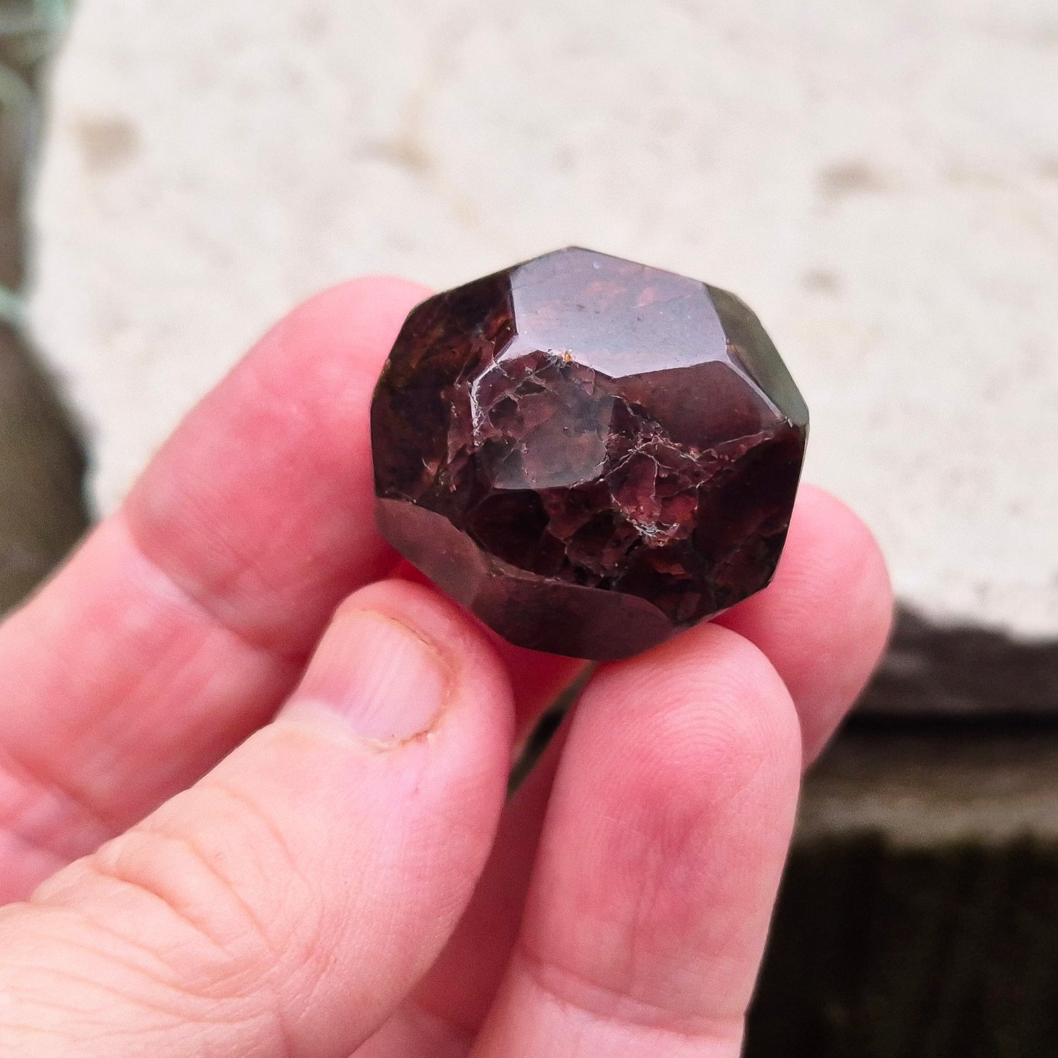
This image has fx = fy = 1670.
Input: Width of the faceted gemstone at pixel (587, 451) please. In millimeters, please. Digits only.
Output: 28
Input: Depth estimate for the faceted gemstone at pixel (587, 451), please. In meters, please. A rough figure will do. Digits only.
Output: 0.11
